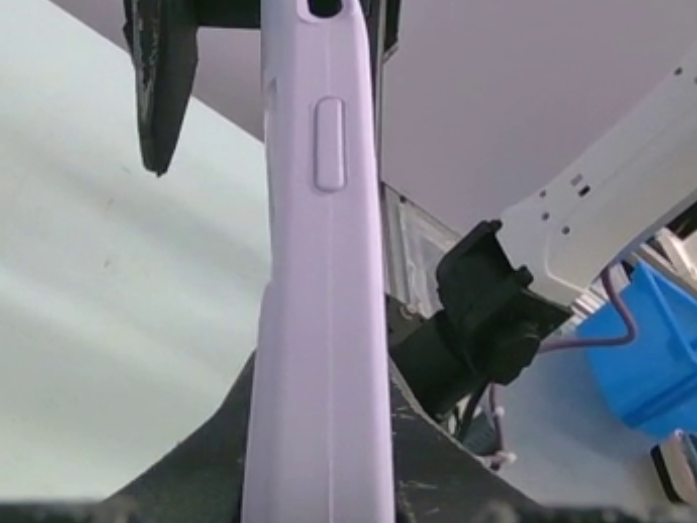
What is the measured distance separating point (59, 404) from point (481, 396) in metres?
0.32

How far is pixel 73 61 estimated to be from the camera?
622mm

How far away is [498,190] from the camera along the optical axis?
0.88 meters

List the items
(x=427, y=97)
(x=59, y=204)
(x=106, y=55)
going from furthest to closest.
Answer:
(x=427, y=97)
(x=106, y=55)
(x=59, y=204)

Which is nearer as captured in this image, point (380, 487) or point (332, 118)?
point (380, 487)

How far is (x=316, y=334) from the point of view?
0.08m

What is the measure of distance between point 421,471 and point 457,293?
0.47 meters

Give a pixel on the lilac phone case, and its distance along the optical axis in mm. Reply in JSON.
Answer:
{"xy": [322, 275], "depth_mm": 84}

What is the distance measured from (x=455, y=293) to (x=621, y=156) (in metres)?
0.14

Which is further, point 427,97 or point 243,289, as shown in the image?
point 427,97

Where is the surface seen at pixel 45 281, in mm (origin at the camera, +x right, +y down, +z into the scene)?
(-174, 12, 447)

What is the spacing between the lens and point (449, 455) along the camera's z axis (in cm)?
9.4

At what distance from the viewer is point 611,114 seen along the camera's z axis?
824mm

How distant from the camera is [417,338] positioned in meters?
0.59

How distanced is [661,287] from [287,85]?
2.961 feet

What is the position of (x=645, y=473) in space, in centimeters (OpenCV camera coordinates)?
(30.9, 22.1, 82.4)

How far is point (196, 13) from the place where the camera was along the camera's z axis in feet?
0.70

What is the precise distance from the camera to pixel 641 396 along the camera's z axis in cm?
85.0
